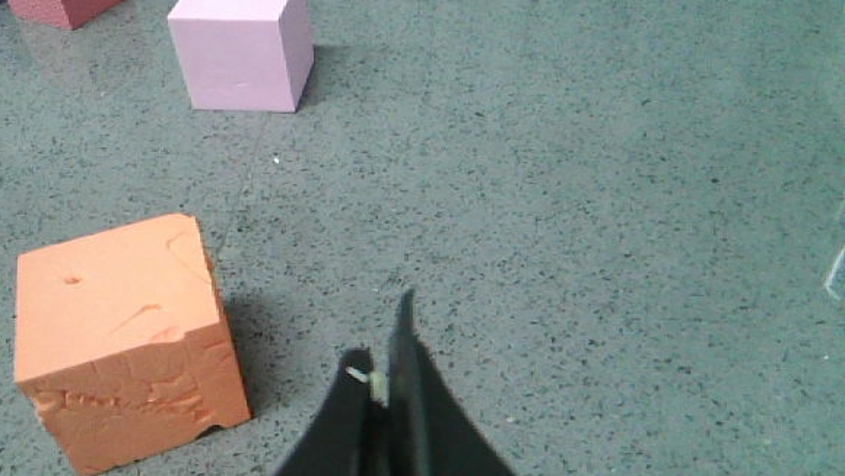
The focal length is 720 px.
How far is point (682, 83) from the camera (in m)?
0.42
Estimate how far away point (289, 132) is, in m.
0.41
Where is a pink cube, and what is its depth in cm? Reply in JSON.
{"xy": [240, 24], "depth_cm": 38.7}
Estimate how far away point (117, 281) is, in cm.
24.9
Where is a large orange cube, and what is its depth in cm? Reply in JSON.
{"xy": [126, 367], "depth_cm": 23.2}
